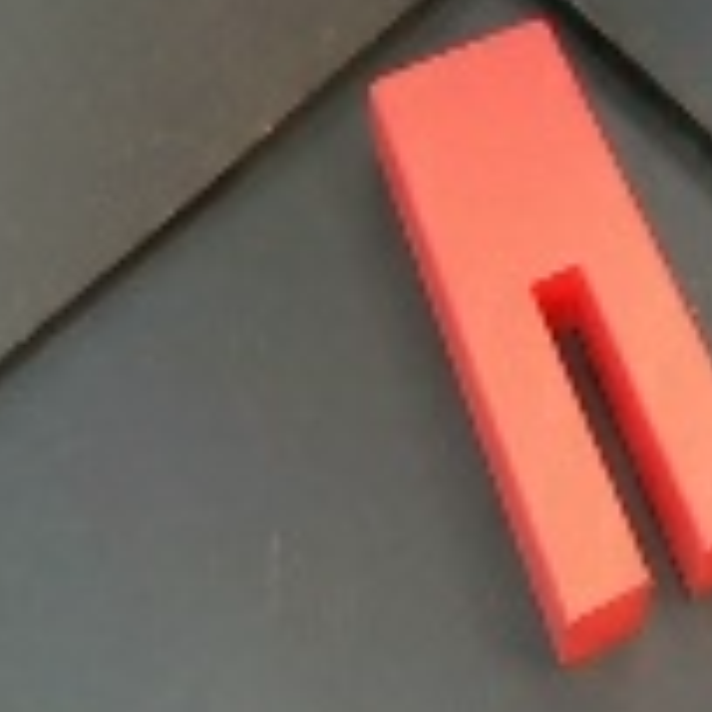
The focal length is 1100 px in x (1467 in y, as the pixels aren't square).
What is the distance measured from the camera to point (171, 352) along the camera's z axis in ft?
1.125

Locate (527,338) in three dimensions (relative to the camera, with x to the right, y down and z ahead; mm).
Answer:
(49, -4, 306)

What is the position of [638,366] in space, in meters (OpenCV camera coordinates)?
(0.079, 0.002, 0.299)

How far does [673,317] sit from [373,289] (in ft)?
0.311

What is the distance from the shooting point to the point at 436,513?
1.026 feet

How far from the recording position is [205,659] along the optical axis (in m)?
0.301

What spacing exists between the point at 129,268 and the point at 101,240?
14 millimetres

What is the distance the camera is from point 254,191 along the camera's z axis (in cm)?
36.7

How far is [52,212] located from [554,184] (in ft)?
0.499

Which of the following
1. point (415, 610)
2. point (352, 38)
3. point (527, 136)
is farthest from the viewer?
point (352, 38)

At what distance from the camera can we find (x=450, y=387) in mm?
330

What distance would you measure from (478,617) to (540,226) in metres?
0.088

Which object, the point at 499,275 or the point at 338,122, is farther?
the point at 338,122

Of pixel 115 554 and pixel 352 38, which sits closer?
pixel 115 554

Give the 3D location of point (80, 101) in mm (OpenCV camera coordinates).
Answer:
(-83, -59, 340)

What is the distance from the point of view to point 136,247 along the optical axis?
361mm

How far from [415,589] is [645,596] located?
2.48 inches

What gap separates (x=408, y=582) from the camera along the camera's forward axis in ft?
0.999

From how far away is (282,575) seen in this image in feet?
1.014

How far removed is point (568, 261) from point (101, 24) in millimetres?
153

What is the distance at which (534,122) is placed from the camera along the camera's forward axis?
34.0 cm

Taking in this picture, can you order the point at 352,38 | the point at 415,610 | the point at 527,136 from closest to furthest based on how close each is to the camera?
the point at 415,610, the point at 527,136, the point at 352,38
